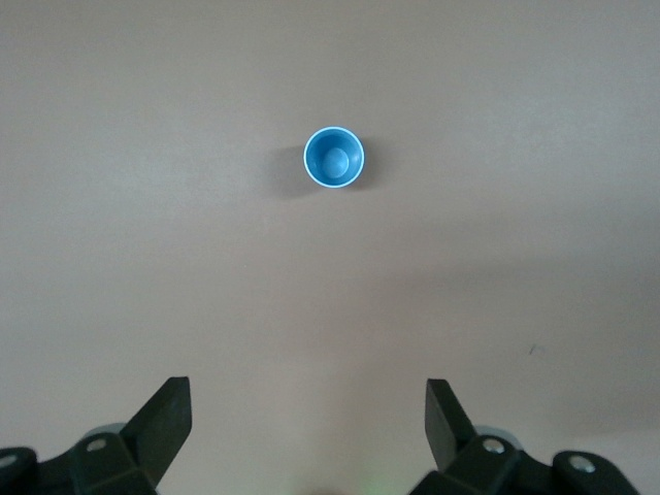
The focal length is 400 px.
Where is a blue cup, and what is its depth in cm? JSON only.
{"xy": [333, 155], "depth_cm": 61.4}
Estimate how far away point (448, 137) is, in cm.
61.7
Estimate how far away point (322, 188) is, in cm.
62.5
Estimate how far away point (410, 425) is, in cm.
68.8
